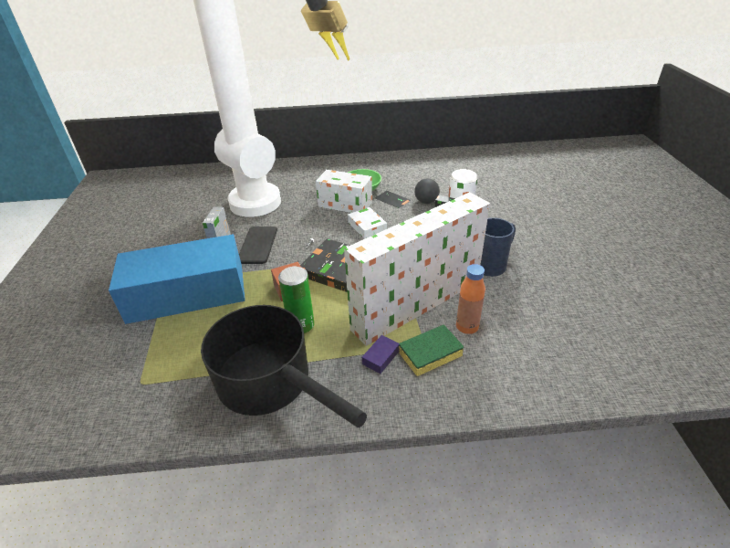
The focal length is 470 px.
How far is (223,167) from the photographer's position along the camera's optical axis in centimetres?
149.7

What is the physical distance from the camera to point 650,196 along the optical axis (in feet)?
4.201

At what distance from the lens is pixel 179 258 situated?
0.979 m

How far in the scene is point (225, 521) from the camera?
1359 millimetres

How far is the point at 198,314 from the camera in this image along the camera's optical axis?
0.980m

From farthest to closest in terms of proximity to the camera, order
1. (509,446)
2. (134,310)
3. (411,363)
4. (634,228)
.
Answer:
(509,446)
(634,228)
(134,310)
(411,363)

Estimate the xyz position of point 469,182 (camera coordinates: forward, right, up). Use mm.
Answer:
(1133, 250, 219)

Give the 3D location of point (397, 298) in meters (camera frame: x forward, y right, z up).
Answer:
(0.879, 0.060, -0.045)

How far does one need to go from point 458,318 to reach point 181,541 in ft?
3.418

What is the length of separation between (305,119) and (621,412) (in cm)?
115.4

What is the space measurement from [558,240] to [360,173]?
1.902 ft

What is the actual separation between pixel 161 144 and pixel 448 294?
1.044 metres

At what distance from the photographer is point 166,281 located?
92.8 cm

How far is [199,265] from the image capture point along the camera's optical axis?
0.958 metres

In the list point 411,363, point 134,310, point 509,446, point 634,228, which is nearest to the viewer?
point 411,363

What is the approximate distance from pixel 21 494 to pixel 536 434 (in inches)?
60.52

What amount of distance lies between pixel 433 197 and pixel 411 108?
1.245 ft

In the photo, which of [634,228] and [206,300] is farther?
[634,228]

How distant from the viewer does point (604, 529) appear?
1.311 metres

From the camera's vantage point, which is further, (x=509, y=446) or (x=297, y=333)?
(x=509, y=446)

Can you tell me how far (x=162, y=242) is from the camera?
1.188m

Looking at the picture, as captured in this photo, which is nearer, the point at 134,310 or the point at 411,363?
the point at 411,363

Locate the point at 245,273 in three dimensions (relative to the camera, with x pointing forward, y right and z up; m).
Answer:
(1.080, -0.273, 0.001)
